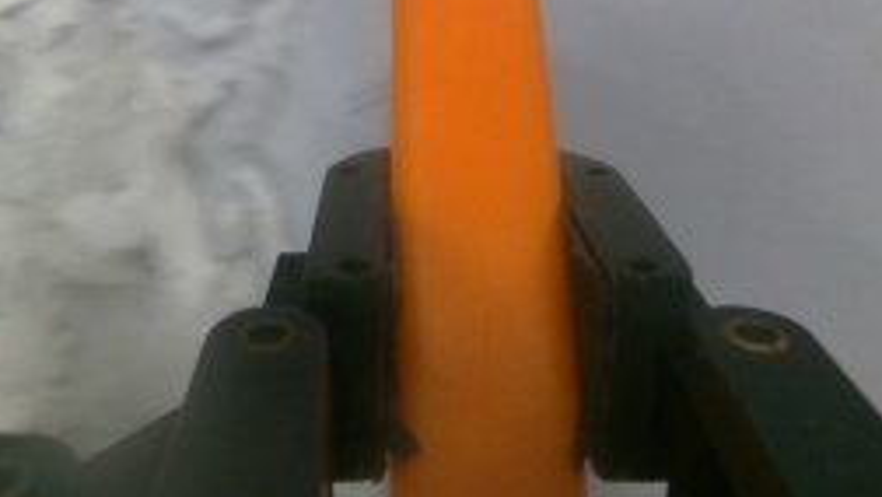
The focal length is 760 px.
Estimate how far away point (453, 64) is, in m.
0.092
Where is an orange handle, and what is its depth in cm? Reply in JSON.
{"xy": [488, 488], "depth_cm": 7.6}
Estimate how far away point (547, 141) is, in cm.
9.2
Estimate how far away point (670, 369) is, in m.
0.074
